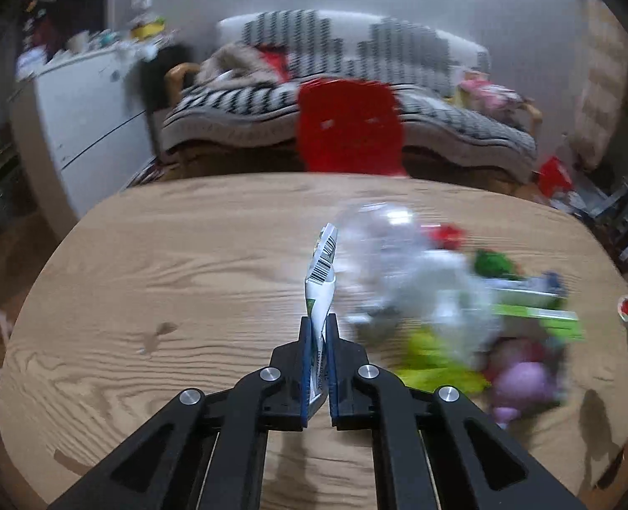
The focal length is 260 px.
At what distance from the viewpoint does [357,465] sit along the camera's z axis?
0.131 m

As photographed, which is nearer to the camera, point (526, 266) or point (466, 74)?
point (526, 266)

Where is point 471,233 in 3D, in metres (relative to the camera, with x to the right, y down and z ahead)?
(0.221, -0.031, 0.313)

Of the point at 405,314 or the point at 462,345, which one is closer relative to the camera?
the point at 462,345

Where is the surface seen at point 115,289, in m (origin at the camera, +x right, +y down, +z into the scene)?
(-0.227, 0.037, 0.227)

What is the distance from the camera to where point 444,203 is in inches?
14.19

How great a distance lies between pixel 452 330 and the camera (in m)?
0.152

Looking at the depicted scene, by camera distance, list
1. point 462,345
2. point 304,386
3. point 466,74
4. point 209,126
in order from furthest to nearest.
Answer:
point 466,74, point 209,126, point 462,345, point 304,386

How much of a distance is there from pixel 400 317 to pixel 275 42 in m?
1.445

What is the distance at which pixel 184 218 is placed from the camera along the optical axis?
31.7 cm

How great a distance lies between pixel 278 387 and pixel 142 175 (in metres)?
1.612

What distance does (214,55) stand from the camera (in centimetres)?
94.9

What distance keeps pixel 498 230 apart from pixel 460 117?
29.80 inches

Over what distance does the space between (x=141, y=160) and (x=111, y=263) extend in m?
1.375

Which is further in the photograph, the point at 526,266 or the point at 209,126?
the point at 209,126

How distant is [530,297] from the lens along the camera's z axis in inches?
5.98

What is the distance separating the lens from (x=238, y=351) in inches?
7.62

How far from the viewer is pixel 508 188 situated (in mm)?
926

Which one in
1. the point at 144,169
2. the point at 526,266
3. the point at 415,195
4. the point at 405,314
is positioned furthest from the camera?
the point at 144,169

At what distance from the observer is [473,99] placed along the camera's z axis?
96.5 centimetres

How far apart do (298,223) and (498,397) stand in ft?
0.909

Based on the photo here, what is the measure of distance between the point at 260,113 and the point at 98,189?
2.837 feet

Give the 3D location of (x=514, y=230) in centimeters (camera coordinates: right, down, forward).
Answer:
(33.0, -4.2, 32.7)
